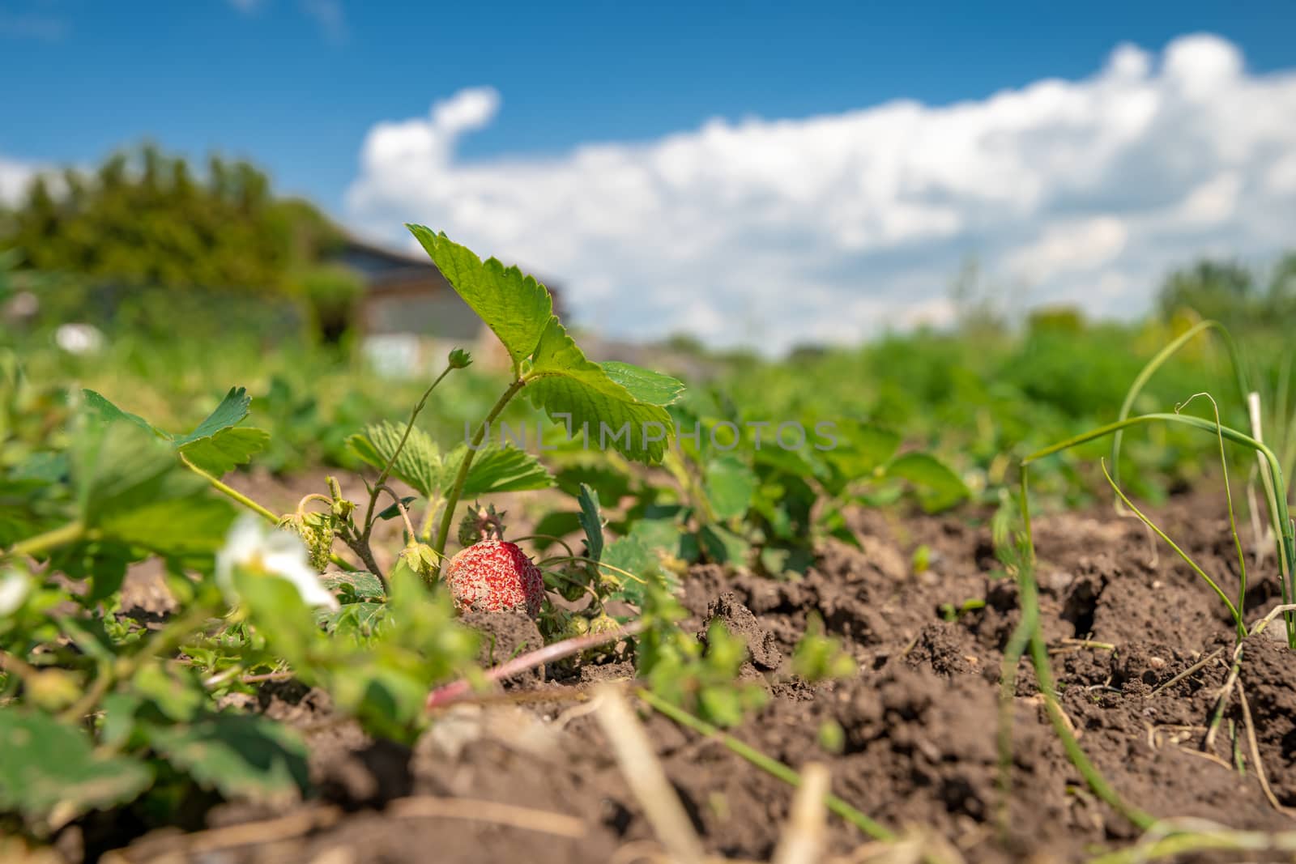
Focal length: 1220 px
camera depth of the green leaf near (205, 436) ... 32 centimetres.
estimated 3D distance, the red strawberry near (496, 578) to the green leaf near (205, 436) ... 9 centimetres.
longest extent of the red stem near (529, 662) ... 5 centimetres.
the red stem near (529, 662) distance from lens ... 28 centimetres.
